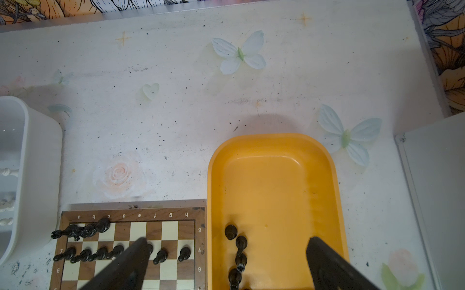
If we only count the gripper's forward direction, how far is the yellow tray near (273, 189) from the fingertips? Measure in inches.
The yellow tray near (273, 189): 5.8 in.
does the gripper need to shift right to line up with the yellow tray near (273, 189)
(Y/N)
Y
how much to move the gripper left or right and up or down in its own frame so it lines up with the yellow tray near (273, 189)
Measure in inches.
The gripper should go 3.0 in right and 3.2 in down.
